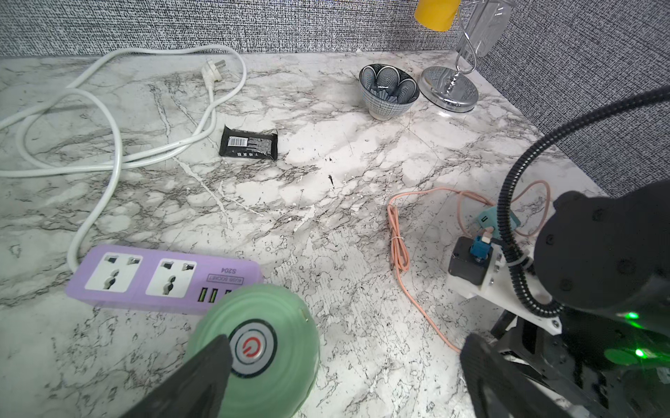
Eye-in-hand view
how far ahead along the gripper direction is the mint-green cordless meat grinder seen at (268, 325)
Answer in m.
Still 0.034 meters.

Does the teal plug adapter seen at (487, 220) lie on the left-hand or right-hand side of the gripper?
Pretty sure it's right.

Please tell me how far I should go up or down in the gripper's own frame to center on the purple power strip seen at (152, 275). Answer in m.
In the tool frame, the vertical correction needed to align with the purple power strip seen at (152, 275) is 0.057 meters down.

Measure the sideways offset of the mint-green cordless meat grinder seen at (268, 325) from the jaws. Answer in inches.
Estimate: 1.7 inches left.

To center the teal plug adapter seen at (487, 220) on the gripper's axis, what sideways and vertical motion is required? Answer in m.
The alignment correction needed for the teal plug adapter seen at (487, 220) in the gripper's frame is 0.217 meters right and 0.081 meters down.

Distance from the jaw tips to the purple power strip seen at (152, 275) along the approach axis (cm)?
Approx. 10.6 centimeters.

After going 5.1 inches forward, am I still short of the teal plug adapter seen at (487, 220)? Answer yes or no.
yes

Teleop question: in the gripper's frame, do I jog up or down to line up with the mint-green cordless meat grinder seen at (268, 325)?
For pointing at the mint-green cordless meat grinder seen at (268, 325), the required vertical shift in the gripper's frame is down.

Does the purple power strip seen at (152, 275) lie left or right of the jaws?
For the purple power strip seen at (152, 275), it's left.

